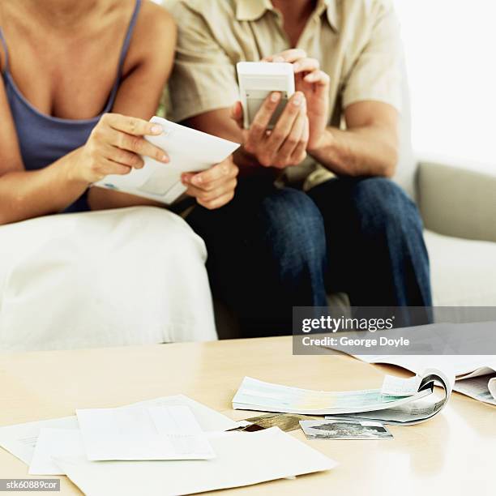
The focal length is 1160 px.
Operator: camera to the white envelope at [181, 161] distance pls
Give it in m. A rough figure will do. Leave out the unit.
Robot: 1.71
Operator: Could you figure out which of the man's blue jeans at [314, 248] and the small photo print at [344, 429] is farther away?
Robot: man's blue jeans
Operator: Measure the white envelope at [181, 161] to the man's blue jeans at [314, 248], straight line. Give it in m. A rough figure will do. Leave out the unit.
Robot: 0.29
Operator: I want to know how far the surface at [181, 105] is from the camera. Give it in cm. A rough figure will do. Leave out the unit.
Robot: 206
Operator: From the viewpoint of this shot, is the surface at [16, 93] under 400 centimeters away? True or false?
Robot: True
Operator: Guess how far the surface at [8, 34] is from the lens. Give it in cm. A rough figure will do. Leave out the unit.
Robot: 190
